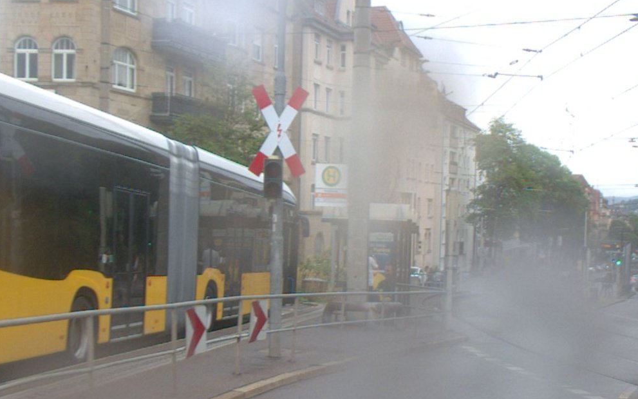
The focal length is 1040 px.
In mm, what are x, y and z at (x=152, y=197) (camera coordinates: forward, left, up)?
(15741, 2524, 28)

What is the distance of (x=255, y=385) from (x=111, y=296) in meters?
2.98

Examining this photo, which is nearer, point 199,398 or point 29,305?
point 199,398

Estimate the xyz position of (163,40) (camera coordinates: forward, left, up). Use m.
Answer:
(49.48, 7.34, 7.13)

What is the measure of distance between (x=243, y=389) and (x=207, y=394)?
1.72ft

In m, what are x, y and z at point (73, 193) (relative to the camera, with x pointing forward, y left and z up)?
(15.74, 3.73, 0.08)

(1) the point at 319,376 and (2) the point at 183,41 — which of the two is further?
(2) the point at 183,41

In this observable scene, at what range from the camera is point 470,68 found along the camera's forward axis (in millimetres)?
22877

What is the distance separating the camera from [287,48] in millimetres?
66894

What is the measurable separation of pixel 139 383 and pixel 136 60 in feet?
126

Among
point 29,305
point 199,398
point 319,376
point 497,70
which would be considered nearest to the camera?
point 199,398

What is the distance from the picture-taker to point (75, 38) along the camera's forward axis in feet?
147

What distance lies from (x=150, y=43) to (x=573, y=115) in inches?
857

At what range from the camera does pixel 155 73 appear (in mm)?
50119

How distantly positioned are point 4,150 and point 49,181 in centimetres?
80

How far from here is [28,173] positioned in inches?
611

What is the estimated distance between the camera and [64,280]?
12.4 meters

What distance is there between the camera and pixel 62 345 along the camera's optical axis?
12.5 meters

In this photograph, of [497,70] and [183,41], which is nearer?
[497,70]

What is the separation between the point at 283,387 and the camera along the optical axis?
41.2 ft

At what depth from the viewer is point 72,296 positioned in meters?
12.7

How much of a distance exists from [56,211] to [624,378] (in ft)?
29.6

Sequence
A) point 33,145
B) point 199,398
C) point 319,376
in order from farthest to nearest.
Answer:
1. point 33,145
2. point 319,376
3. point 199,398
